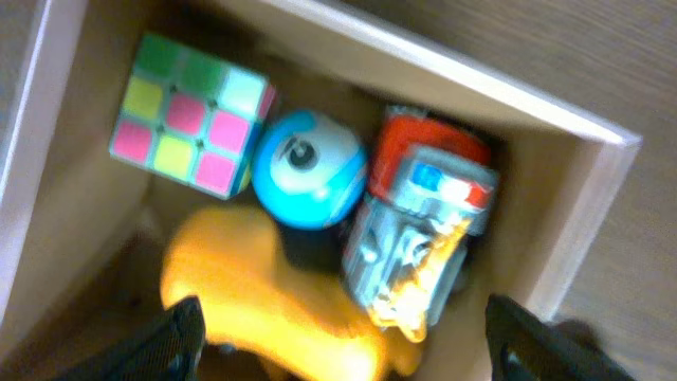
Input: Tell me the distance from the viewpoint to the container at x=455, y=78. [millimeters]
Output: 120mm.
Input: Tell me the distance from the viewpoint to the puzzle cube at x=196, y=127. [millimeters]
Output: 155mm.
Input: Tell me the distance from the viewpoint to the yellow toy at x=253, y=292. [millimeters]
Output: 159mm.
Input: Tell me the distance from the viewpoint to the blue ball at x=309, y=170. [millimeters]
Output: 162mm.
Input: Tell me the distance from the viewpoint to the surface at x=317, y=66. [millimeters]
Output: 196mm.
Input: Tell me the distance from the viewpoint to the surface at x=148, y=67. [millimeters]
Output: 149mm.
